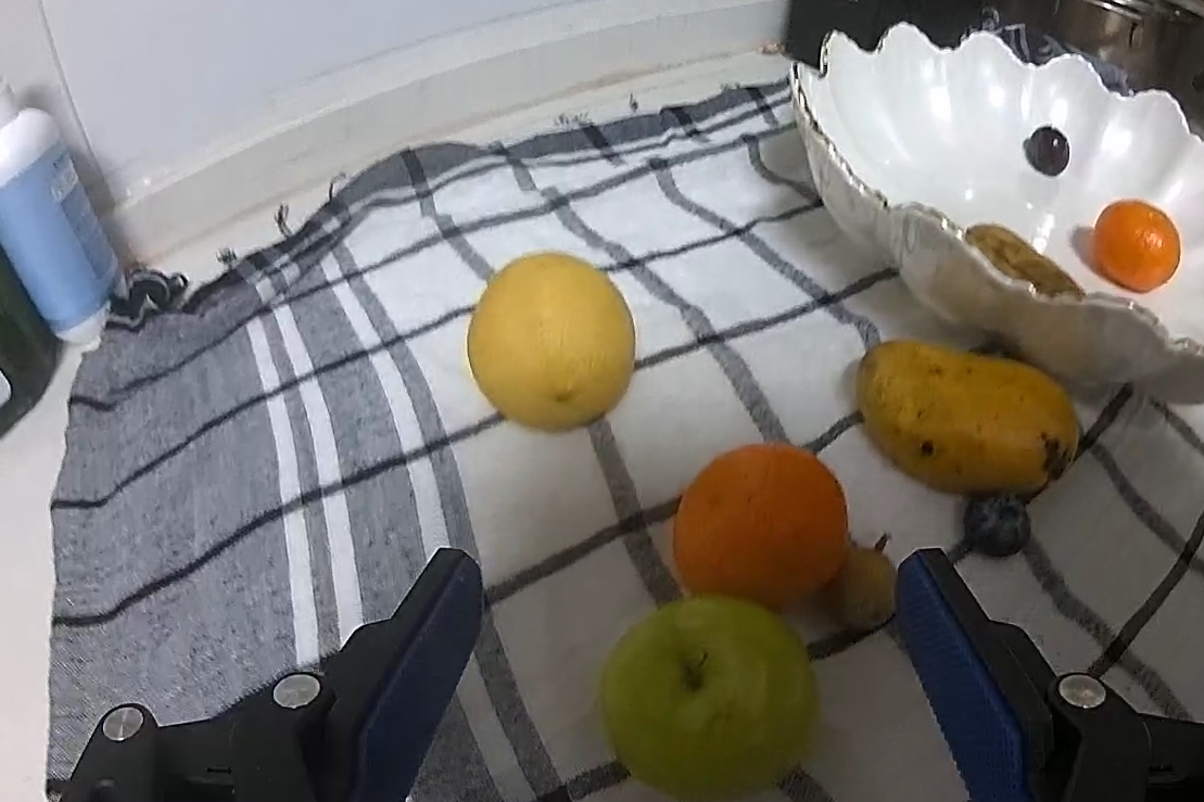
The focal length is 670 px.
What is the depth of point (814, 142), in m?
0.225
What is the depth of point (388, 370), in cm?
24.6
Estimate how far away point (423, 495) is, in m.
0.206
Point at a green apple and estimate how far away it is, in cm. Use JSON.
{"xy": [705, 686], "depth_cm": 12.3}
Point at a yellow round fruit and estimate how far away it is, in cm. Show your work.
Position in the image: (554, 333)
Opposite edges: (525, 424), (580, 259)
Size in pixels = sqrt((580 - 525)^2 + (424 - 259)^2) = 174 px
Actual size: about 5.5 cm
Distance from the camera = focal length * actual size / size in pixels = 670 * 5.5 / 174 = 21.2 cm
